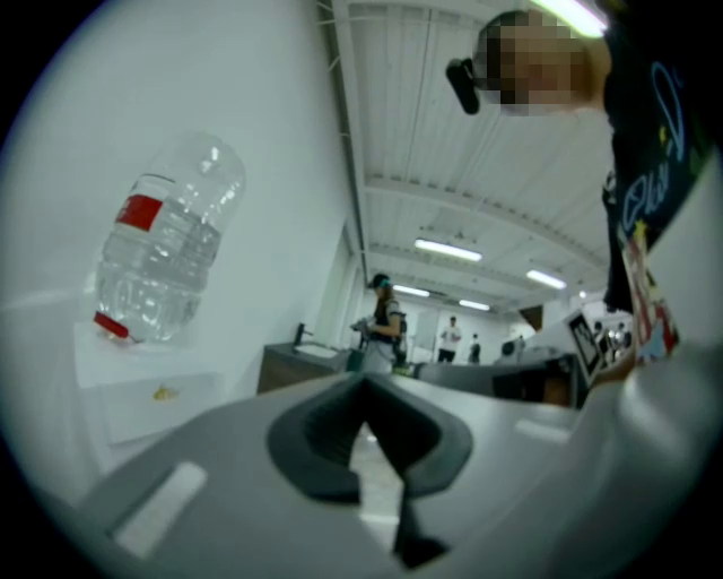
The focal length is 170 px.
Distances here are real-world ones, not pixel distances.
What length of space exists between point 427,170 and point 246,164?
6.447 ft

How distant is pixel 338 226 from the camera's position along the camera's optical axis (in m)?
2.057

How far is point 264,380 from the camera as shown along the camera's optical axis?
941 millimetres

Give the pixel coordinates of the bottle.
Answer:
[165, 261]

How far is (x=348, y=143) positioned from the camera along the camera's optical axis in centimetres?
158.1

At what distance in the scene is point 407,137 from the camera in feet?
4.618

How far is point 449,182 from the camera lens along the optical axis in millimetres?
1828

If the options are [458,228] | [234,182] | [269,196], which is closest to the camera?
[234,182]

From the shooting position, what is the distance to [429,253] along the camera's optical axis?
3721 millimetres

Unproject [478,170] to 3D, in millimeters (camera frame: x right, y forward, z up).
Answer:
(1331, 1503, 1376)

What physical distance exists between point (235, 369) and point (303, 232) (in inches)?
40.65

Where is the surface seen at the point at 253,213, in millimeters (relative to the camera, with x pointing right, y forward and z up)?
(-537, 713, 375)

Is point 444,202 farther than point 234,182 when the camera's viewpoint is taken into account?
Yes

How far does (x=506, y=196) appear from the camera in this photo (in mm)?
1668

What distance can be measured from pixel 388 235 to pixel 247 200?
3043 millimetres

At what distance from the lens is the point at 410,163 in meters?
1.716

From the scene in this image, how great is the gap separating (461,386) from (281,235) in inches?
44.80

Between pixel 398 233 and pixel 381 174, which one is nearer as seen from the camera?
pixel 381 174
